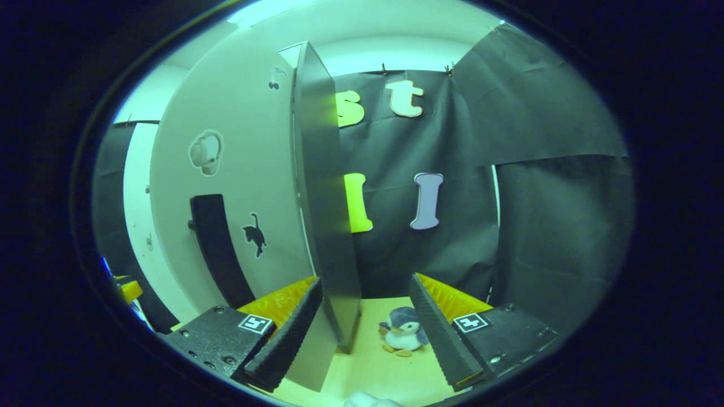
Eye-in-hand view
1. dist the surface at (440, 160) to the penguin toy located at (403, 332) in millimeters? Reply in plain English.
My estimate is 799mm.
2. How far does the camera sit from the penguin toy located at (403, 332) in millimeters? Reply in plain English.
It's 369mm away.
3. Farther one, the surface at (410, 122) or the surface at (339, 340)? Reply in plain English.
The surface at (410, 122) is more distant.
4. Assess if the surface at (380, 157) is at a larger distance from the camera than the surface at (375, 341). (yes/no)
Yes
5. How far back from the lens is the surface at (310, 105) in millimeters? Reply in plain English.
The camera is 322mm from the surface at (310, 105).
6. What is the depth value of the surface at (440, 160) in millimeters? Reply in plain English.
The camera is 778mm from the surface at (440, 160).
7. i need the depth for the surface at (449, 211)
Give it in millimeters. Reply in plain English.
Roughly 793mm.
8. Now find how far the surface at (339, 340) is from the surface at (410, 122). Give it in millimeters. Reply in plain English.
About 1004mm apart.
